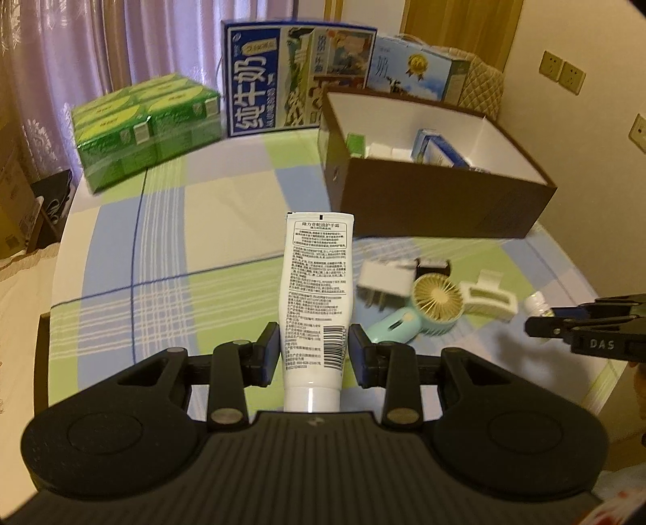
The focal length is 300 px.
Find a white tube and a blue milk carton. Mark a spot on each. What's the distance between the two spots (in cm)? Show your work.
White tube: pixel (317, 299), depth: about 16.2 cm
Blue milk carton: pixel (279, 77), depth: about 46.8 cm
Offset in the image plane: about 35.1 cm
Depth offset = 46.8 - 16.2 = 30.6 cm
Distance = sqrt(offset in the image plane^2 + depth offset^2) = sqrt(35.1^2 + 30.6^2) = 46.6 cm
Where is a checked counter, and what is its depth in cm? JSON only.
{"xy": [170, 226], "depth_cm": 37.4}
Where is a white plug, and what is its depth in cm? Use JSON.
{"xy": [384, 277], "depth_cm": 29.8}
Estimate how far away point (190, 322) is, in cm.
29.1
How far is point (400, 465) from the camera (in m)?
0.045
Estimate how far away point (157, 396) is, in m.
0.062
